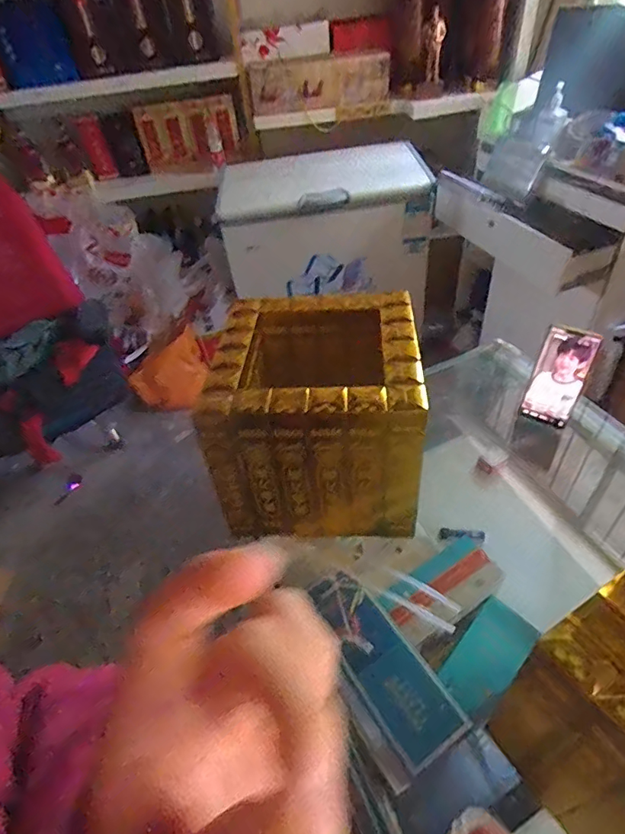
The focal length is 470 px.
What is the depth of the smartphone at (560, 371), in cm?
72.0
